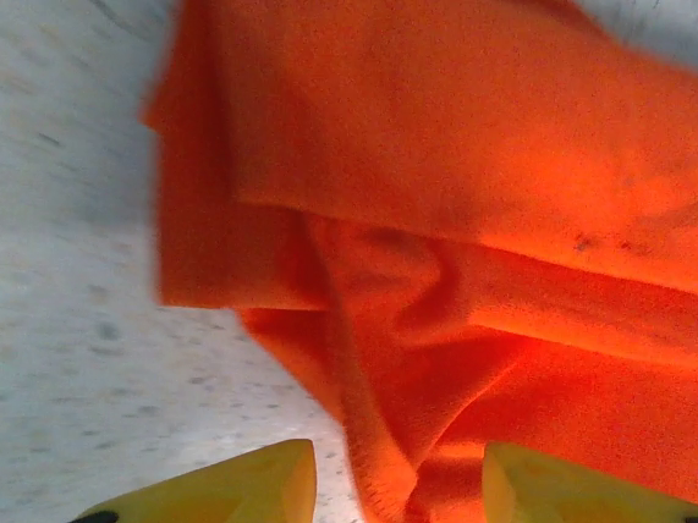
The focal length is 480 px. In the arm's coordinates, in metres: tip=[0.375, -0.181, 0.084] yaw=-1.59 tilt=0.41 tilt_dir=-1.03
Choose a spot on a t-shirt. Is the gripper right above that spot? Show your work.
T-shirt: pixel (490, 183)
Going straight down, the gripper lands at: (345, 378)
Error right in the image ≈ 0.041 m
Error up in the image ≈ 0.052 m
Image right, in the arm's axes = (cos(yaw), sin(yaw)) = (cos(-1.59), sin(-1.59)) = (-0.019, -1.000)
Image up, in the arm's axes = (-sin(yaw), cos(yaw)) = (1.000, -0.019)
Move = error right × image right + error up × image up = 0.041 × (-0.019, -1.000) + 0.052 × (1.000, -0.019) = (0.051, -0.042) m
Goal = tip + move = (0.375, -0.181) + (0.051, -0.042) = (0.426, -0.223) m
Distance to move = √(0.051² + (-0.042)²) = 0.066 m
Lined up (within 0.02 m)? 0.066 ≥ 0.02, so no
